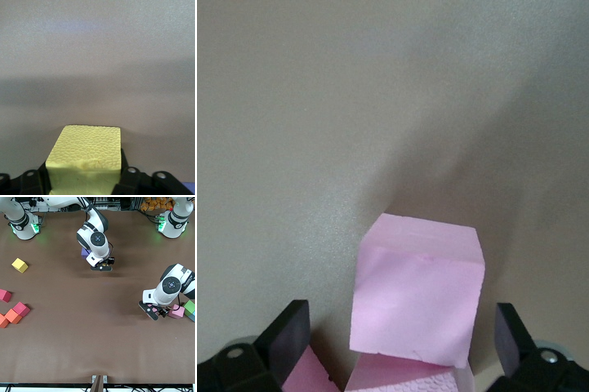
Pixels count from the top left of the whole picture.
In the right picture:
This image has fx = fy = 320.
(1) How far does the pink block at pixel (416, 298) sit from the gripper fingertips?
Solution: roughly 1.6cm
